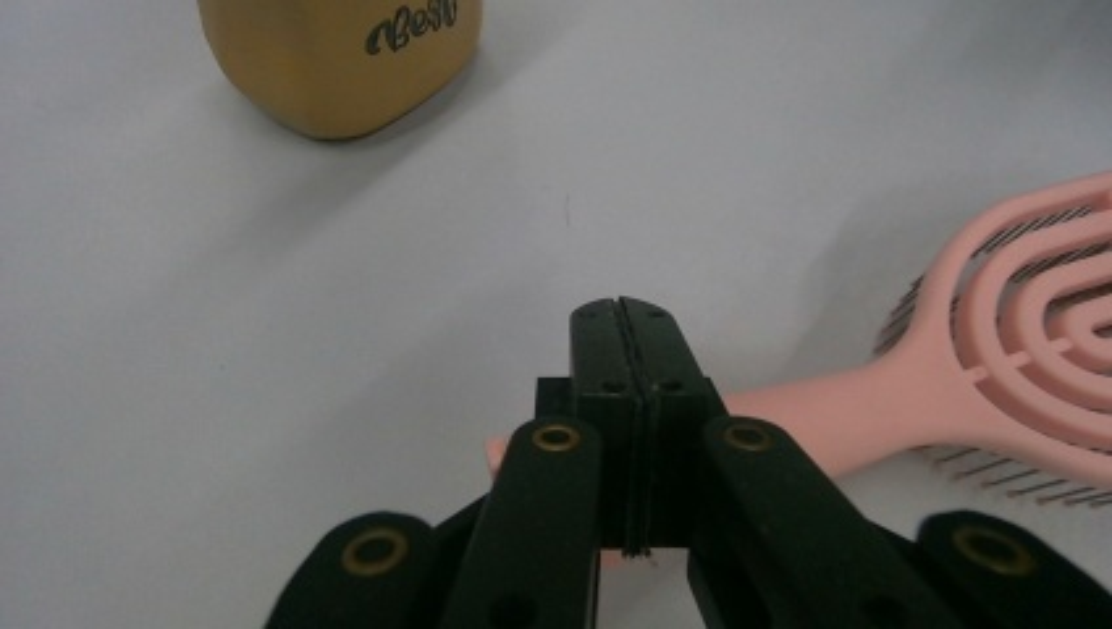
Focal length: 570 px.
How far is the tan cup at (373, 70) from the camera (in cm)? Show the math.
Real span ~ 6.9 cm
Edge pixels: (221, 70), (460, 70)
Apparent span = 460 - 221 = 239 px
Distance = focal length * real span / apparent span = 570 * 6.9 / 239 = 16.5 cm
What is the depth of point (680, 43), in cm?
20.9
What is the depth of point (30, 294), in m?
0.151
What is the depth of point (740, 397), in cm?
12.4
